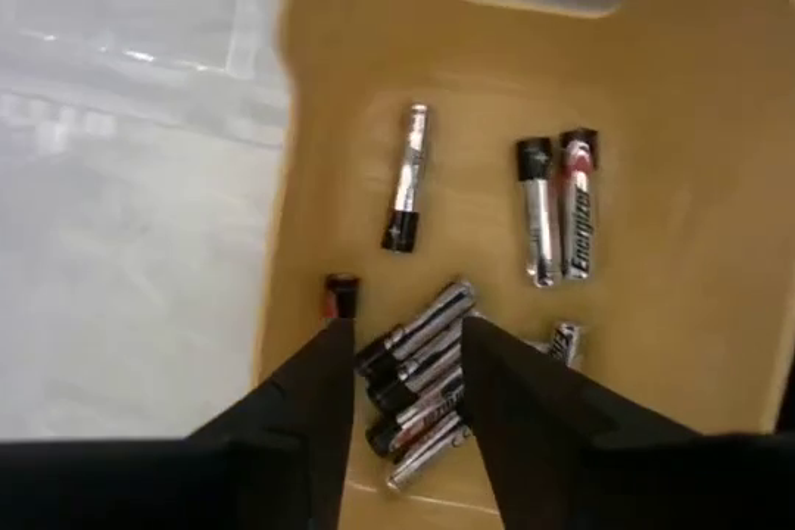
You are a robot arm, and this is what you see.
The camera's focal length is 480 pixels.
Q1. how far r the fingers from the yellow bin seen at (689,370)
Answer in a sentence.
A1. I estimate 6.9cm.

